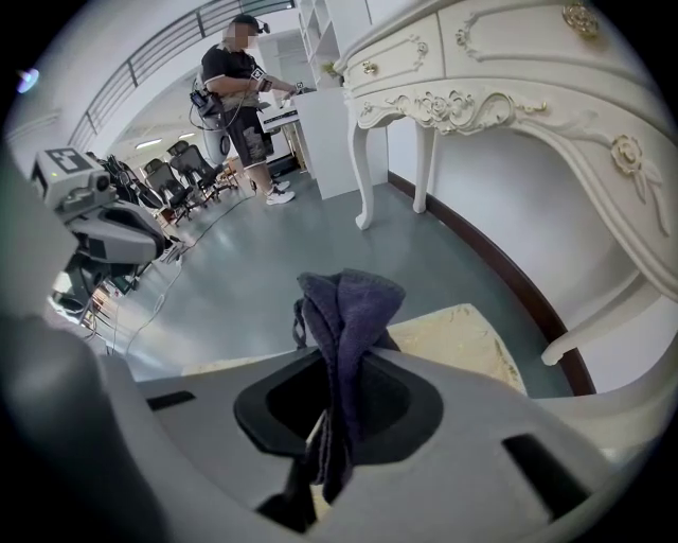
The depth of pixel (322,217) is 1063 millimeters.
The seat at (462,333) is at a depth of 103 millimeters.
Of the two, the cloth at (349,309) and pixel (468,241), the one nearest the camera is the cloth at (349,309).
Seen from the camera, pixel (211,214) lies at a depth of 1776 millimeters.
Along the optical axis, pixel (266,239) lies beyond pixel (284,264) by 199 millimeters.
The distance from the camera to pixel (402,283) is 638 millimeters.
